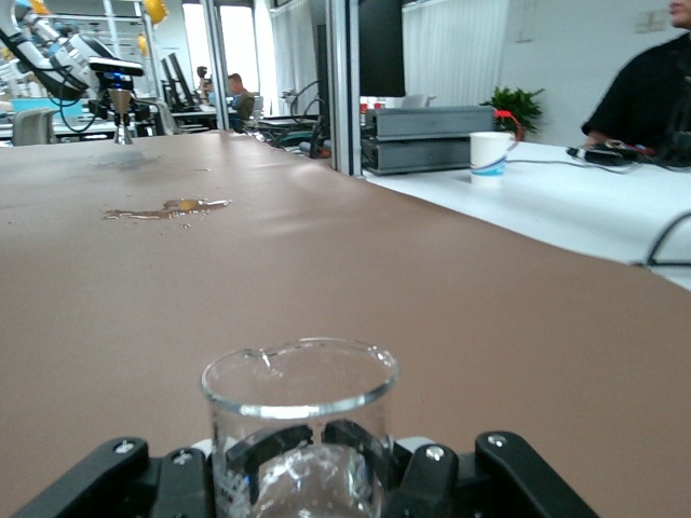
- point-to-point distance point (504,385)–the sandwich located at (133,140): Not found
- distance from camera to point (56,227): 53 centimeters
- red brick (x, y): No red brick in view
